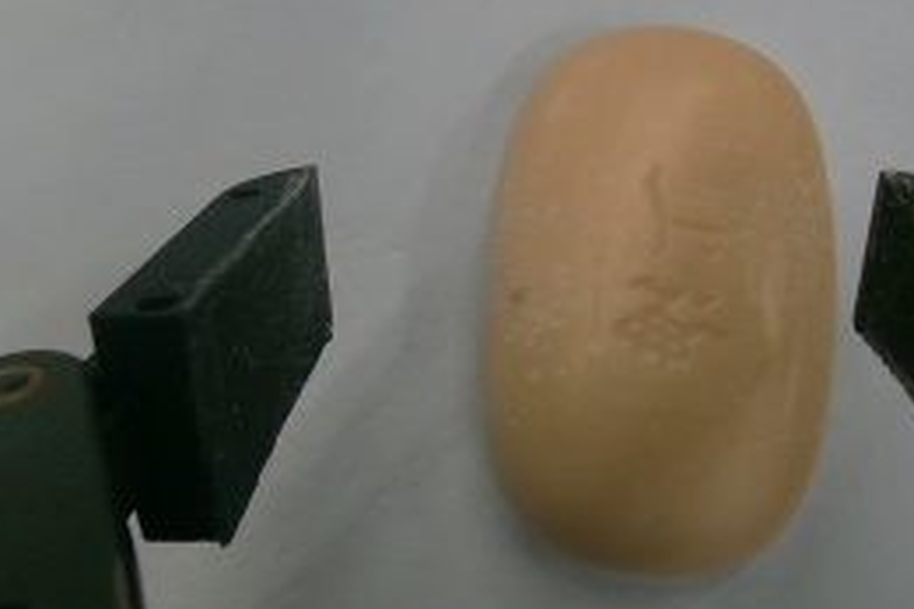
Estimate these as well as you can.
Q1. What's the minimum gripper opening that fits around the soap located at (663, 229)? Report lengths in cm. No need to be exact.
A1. The width across the soap located at (663, 229) works out to 6 cm.

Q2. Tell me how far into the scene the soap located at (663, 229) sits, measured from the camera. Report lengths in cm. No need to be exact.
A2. The range from the camera to the soap located at (663, 229) is 12 cm.

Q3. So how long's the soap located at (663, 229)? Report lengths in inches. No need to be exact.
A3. Measured end to end, the soap located at (663, 229) is approximately 4 in.

